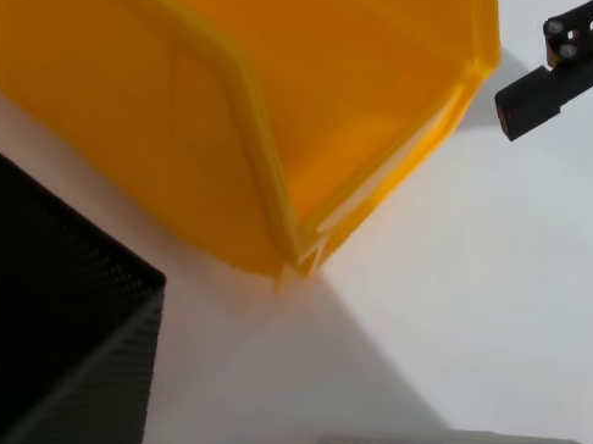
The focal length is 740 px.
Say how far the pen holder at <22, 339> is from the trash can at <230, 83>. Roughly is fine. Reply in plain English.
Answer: About 0.12 m.
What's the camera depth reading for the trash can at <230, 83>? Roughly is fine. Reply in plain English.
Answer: About 0.20 m from the camera.
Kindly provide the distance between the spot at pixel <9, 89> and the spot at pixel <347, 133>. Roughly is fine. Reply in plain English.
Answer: Around 0.14 m.
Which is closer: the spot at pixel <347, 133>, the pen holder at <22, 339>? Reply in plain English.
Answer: It looks like the pen holder at <22, 339> is nearer.
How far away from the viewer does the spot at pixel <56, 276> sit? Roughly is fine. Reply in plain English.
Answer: Looks like 0.19 m.
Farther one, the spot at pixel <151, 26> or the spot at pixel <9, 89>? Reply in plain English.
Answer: The spot at pixel <9, 89>, I'd say.
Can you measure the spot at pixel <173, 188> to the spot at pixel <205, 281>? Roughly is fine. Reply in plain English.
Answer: Around 0.04 m.
